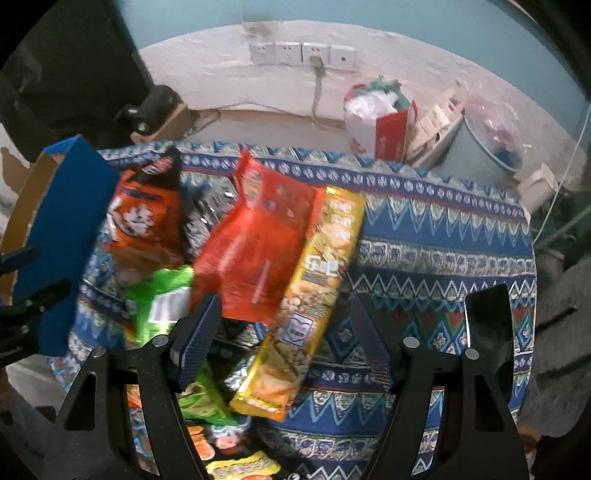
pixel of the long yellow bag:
(314, 295)
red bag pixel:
(262, 236)
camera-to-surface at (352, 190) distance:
24 cm
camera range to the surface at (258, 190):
19 cm
